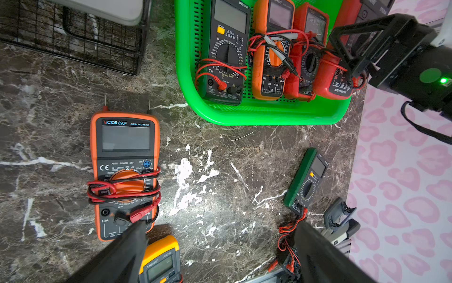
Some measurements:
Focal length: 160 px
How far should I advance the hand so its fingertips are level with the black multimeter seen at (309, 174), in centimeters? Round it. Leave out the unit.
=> 28
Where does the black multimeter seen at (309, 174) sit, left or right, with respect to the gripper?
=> right
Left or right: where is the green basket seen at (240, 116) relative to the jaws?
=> right
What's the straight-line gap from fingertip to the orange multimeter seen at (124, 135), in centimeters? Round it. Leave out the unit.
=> 18
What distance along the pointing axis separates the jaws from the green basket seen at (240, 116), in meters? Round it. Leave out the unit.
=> 0.15
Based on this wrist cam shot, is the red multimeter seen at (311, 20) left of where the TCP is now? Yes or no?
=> no
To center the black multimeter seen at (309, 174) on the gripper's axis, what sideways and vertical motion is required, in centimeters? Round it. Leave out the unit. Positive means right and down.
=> 24, 18
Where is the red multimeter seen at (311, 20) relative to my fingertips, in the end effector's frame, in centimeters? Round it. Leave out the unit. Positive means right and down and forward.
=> 18, -15, 31
